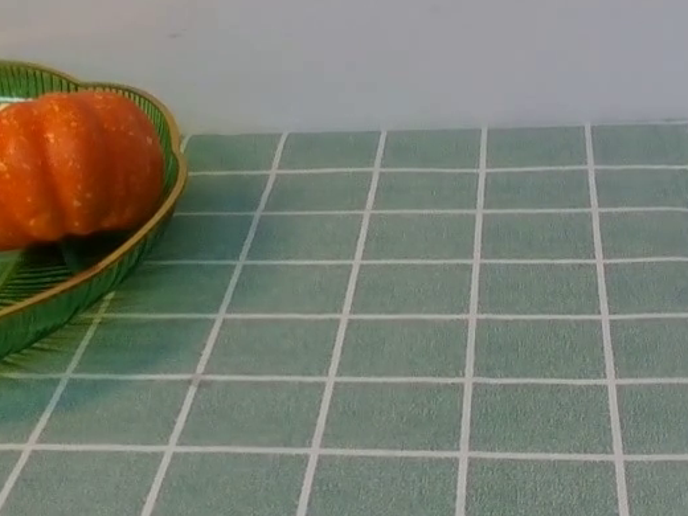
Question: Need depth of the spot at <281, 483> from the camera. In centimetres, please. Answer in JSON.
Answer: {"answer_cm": 36.7}

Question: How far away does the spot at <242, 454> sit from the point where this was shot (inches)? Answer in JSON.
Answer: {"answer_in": 15.0}

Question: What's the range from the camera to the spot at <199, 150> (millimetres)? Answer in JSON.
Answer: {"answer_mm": 583}

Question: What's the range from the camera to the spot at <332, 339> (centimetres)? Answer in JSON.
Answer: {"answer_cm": 43.2}

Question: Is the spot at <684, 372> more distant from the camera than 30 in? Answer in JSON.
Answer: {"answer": false}

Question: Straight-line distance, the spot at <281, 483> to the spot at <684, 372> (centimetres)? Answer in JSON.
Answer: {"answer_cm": 13.9}

